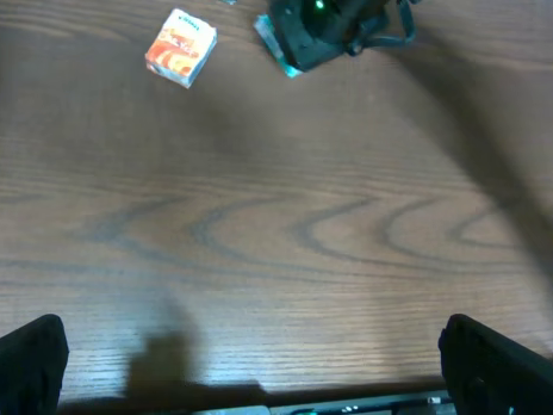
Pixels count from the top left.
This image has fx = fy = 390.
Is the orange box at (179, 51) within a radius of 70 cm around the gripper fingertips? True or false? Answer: True.
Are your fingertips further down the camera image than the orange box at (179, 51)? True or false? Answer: True.
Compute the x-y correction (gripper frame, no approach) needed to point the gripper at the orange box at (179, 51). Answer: Left: 7.5 cm, up: 3.4 cm.
